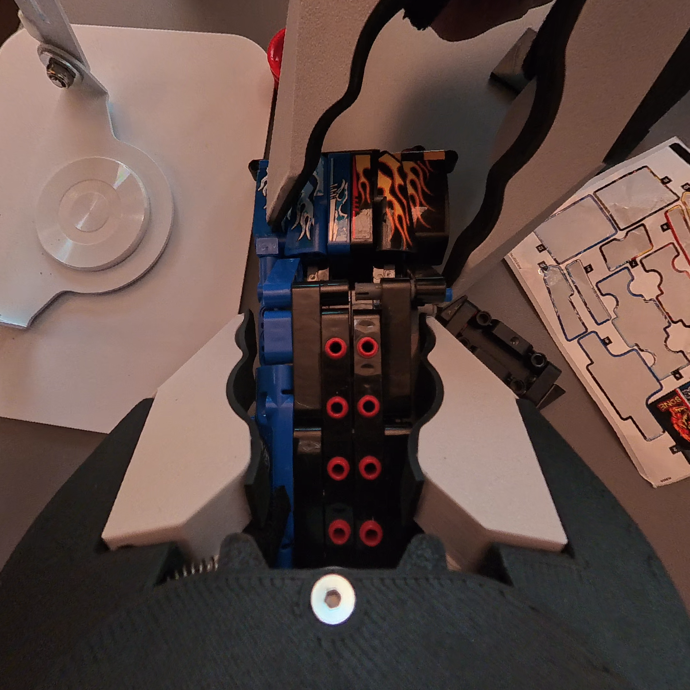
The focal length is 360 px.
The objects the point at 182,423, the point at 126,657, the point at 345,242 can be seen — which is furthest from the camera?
the point at 345,242

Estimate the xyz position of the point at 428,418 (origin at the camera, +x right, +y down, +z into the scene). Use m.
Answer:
(0.020, 0.017, 0.084)

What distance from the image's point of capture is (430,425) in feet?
0.271

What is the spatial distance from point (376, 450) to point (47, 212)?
0.214 m

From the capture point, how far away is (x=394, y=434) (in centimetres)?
9.6

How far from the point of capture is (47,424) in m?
0.187

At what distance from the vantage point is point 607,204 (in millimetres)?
184

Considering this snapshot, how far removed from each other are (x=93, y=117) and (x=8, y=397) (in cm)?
15.9

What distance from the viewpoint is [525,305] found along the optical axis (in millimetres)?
184

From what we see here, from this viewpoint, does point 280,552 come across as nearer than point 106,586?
No

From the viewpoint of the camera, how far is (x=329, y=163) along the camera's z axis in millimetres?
130

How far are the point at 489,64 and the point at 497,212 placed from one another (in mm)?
143

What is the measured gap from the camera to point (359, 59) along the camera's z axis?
3.84 inches

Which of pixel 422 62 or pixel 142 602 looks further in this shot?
pixel 422 62

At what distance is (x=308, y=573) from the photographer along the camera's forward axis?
51 millimetres

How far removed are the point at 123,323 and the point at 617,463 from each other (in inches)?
10.19

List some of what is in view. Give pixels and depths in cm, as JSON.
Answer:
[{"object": "sticker sheet", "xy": [646, 318], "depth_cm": 18.0}, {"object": "lego model", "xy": [338, 387], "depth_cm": 9.6}]

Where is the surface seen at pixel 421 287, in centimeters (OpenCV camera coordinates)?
(2.1, -1.5, 9.8)
